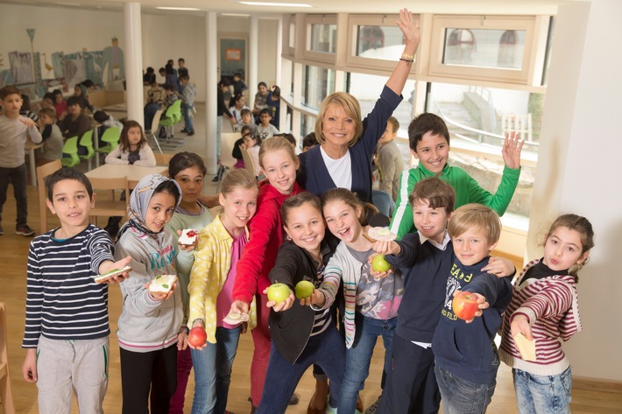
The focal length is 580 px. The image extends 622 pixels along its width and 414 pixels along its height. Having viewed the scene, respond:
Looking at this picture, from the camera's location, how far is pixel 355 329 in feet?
8.68

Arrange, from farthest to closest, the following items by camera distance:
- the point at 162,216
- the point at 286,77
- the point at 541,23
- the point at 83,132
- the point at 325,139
1. the point at 286,77
2. the point at 83,132
3. the point at 541,23
4. the point at 325,139
5. the point at 162,216

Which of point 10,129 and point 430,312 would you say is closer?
point 430,312

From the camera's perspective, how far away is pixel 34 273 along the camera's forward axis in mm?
2355

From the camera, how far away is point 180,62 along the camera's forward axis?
51.3 feet

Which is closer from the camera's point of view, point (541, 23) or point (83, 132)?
point (541, 23)

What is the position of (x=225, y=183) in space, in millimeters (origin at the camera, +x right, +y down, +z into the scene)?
(-383, -106, 2621)

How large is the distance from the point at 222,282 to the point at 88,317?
1.88 feet

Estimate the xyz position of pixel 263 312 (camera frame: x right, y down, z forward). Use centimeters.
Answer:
(-22, 50, 275)

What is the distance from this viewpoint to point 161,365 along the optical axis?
2.56 metres

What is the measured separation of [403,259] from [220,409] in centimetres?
122

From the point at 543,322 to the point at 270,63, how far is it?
17.4 metres

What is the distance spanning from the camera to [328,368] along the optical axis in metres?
2.67

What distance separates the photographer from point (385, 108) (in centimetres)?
304

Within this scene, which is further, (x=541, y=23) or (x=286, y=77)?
(x=286, y=77)

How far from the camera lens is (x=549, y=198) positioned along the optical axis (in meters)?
3.60

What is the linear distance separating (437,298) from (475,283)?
329 millimetres

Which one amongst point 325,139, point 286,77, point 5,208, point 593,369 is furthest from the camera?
point 286,77

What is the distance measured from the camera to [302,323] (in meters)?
2.45

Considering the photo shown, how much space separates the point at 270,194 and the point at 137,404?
3.55 ft

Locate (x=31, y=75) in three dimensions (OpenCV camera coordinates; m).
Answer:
(-5.65, -2.65, 11.80)

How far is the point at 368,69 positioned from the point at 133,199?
16.4ft

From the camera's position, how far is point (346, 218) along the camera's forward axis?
2.50 metres
